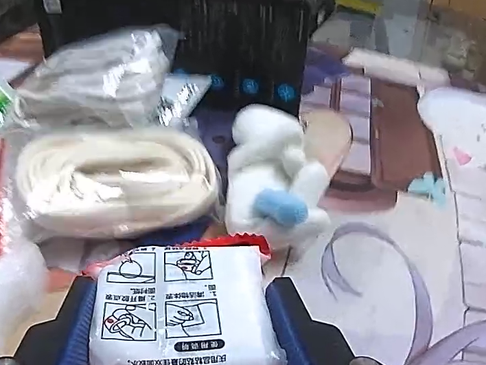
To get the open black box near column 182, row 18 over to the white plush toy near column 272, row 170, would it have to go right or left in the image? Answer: right
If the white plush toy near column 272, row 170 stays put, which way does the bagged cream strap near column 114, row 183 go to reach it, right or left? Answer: right
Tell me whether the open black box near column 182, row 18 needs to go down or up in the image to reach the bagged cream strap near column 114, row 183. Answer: down
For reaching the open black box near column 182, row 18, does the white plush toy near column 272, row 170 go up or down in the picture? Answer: up
